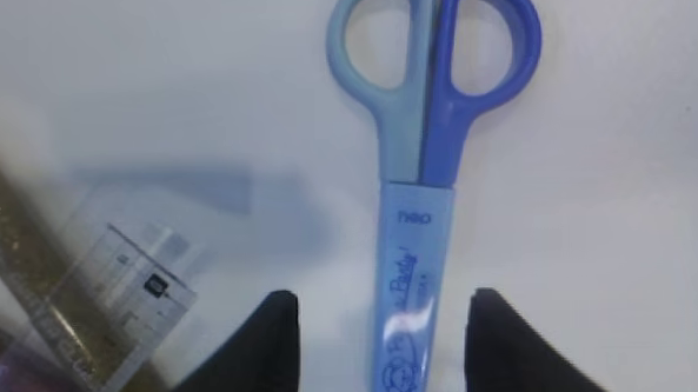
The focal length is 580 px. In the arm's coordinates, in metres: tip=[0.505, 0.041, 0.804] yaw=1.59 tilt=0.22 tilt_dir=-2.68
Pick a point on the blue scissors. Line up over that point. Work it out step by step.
Blue scissors: at (419, 185)
Going straight down, the gripper lands at: (395, 287)
Error right in the picture ≈ 0.007 m
Error up in the picture ≈ 0.027 m
Picture right, in the arm's axes = (cos(yaw), sin(yaw)) = (cos(1.59), sin(1.59)) = (-0.019, 1.000)
Picture up, in the arm's axes = (-sin(yaw), cos(yaw)) = (-1.000, -0.019)
Move = error right * picture right + error up * picture up = 0.007 * (-0.019, 1.000) + 0.027 * (-1.000, -0.019) = (-0.027, 0.006) m
Goal = tip + move = (0.505, 0.041) + (-0.027, 0.006) = (0.478, 0.047) m
Length of the move = sqrt((-0.027)^2 + 0.006^2) = 0.028 m
Lined up before moving (within 0.02 m)? 0.028 >= 0.02, so no
